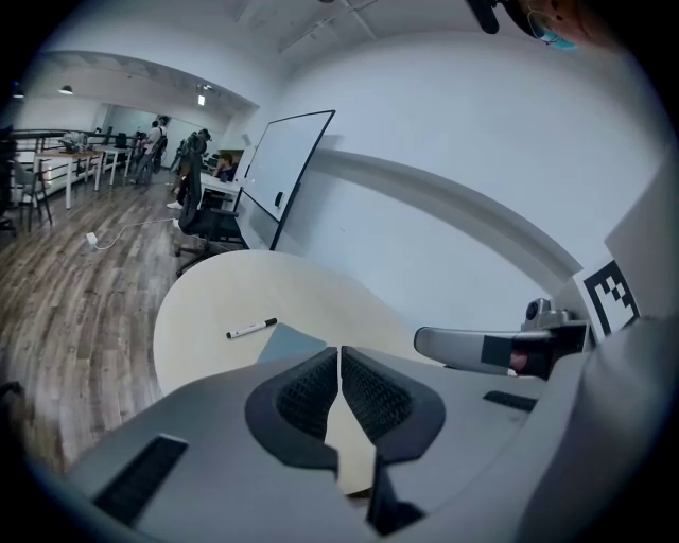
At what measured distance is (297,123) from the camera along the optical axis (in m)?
1.107

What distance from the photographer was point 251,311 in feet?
1.442

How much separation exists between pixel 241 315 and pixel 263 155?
70.93 inches

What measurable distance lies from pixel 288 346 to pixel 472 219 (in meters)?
0.991

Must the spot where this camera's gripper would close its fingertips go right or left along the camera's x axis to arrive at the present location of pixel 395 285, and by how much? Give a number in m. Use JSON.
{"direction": "right", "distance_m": 0.327}

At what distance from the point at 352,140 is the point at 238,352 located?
132.9 centimetres

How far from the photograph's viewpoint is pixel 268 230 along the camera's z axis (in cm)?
182.6

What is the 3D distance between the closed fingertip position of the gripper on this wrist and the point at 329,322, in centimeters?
47.9

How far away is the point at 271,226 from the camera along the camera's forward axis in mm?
1793

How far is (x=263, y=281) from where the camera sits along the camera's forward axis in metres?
0.594

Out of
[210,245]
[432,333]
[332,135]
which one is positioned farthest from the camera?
[210,245]

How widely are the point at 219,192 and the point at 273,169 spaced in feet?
4.581

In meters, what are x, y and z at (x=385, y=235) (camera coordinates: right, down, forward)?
(0.290, -0.219, 0.975)

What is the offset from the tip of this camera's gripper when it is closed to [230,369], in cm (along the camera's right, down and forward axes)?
(-24.0, 15.8, 16.2)

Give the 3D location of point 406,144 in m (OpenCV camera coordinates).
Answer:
(0.385, -0.722, 0.740)

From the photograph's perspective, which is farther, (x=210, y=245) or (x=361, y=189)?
(x=210, y=245)

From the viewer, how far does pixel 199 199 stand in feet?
3.670

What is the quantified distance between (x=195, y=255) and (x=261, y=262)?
1.328 metres

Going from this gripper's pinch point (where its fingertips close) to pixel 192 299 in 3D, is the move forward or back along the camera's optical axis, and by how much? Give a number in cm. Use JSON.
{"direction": "forward", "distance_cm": 24.4}

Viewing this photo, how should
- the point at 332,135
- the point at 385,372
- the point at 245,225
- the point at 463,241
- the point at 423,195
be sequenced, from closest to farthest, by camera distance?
the point at 385,372 → the point at 463,241 → the point at 423,195 → the point at 332,135 → the point at 245,225

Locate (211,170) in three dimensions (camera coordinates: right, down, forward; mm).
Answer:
(-2388, -1884, 2236)

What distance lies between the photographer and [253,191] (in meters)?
1.471

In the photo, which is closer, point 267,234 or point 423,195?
point 423,195

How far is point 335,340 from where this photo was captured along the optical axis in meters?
0.498

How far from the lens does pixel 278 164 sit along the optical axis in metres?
1.203

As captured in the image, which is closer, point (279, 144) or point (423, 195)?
point (423, 195)

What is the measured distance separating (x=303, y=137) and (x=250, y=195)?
33.38 inches
